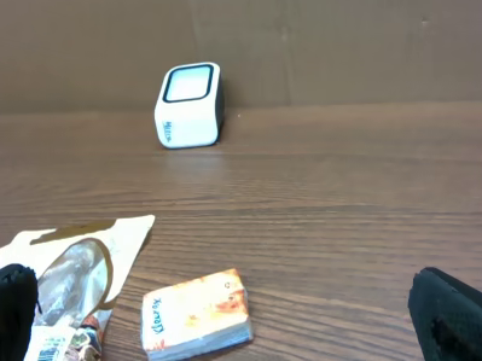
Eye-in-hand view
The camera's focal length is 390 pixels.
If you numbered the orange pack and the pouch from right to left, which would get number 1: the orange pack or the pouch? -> the orange pack
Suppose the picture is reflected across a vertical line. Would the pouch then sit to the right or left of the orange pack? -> right
